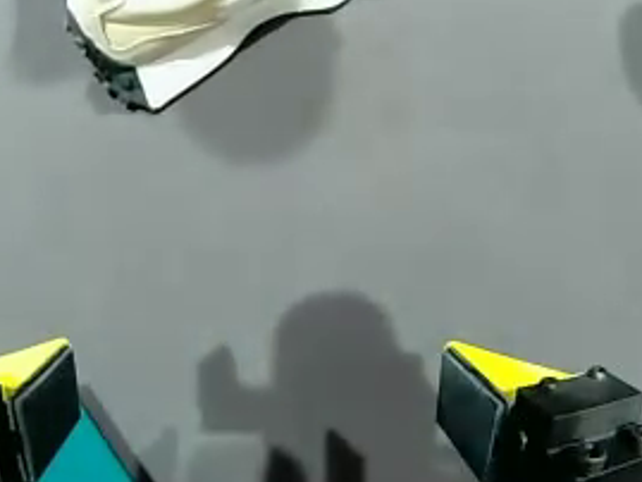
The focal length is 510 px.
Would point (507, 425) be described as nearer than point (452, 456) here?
Yes

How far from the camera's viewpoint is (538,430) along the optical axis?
0.240ft

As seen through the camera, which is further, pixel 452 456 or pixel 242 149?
pixel 242 149

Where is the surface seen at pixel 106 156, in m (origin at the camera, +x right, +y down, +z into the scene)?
(-0.145, -0.055, 0.317)

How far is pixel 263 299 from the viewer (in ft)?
0.982

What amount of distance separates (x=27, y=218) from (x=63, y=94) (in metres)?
0.098

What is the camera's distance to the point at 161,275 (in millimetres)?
300

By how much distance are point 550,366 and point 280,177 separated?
21.4 centimetres

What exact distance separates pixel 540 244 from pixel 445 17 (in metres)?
0.188

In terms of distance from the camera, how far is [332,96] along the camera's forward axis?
337 mm

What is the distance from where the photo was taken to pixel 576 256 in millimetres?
315

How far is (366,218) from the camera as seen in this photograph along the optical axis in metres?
0.316

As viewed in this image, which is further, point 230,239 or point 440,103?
point 440,103

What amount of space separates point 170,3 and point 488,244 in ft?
0.808

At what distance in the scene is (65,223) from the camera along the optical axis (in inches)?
11.96

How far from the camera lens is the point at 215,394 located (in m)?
0.283

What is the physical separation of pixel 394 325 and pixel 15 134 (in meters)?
0.297

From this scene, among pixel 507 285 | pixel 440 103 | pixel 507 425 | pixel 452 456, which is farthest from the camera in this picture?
pixel 440 103

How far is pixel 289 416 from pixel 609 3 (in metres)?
0.437

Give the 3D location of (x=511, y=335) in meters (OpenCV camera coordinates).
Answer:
(0.120, 0.062, 0.301)

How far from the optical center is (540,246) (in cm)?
31.6

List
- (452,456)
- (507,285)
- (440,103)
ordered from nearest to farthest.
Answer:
(452,456) → (507,285) → (440,103)

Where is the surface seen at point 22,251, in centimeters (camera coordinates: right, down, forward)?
(-19.8, 1.3, 29.7)
